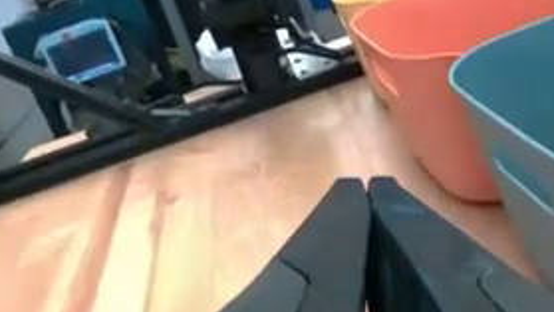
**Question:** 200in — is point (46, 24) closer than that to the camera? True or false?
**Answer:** True.

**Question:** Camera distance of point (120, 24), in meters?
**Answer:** 2.678m.

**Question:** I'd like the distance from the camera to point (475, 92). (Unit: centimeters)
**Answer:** 35.3cm.

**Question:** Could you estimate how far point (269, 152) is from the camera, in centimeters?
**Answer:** 63.5cm.

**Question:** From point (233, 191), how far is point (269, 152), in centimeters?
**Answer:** 6.9cm.

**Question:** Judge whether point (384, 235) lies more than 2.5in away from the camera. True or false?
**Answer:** True.

